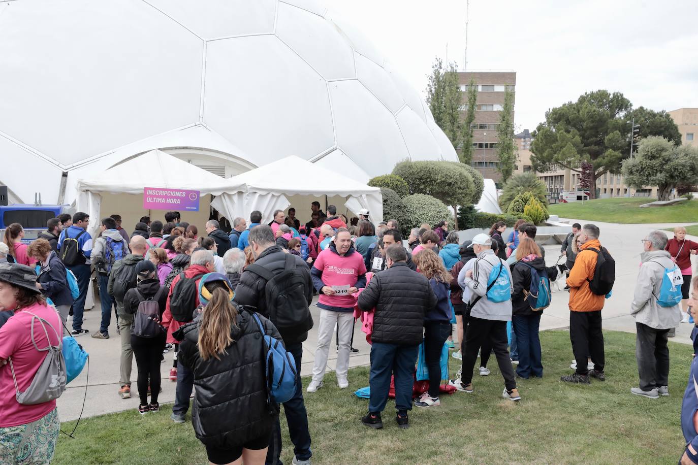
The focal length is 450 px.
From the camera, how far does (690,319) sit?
8258 millimetres

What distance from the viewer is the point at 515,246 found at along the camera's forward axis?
8086 millimetres

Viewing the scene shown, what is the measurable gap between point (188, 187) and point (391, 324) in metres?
7.08

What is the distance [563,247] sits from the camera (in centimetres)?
1162

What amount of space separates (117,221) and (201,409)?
690cm

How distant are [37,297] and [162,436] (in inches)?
80.1

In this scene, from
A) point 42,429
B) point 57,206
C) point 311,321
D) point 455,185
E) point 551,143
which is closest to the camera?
point 42,429

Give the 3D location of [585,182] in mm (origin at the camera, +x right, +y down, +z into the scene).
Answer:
(31127, -6587, 59531)

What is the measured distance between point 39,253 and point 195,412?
3.90 metres

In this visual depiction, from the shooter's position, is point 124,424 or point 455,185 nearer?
point 124,424

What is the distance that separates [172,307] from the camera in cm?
416

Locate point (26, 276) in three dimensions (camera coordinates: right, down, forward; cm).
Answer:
(-187, 26, 262)

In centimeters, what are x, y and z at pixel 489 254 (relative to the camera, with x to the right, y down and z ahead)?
(157, 24, 504)

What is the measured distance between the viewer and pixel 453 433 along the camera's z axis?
4281 mm

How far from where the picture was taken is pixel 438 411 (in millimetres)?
4758

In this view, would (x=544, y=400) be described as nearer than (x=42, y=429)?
No

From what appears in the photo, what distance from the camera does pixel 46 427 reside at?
8.87 ft

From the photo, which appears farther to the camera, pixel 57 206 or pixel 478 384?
pixel 57 206

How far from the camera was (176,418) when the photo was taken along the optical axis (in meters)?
4.36

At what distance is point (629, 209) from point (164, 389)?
39.3 metres

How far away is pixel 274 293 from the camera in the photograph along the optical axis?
12.1 ft

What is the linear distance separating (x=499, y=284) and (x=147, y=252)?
3.98m

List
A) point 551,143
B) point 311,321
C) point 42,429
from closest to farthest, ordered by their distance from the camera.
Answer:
point 42,429 → point 311,321 → point 551,143
